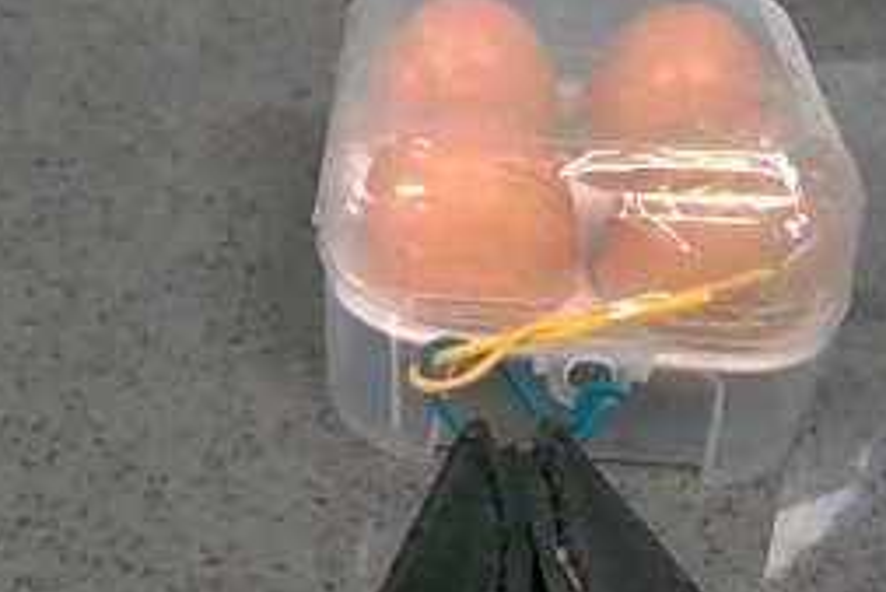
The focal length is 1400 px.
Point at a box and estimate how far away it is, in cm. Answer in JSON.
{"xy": [583, 155], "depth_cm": 25.5}
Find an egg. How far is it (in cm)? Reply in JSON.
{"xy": [457, 225], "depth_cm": 24.6}
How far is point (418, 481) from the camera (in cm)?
26.0
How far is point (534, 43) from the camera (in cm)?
29.2
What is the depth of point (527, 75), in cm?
28.5
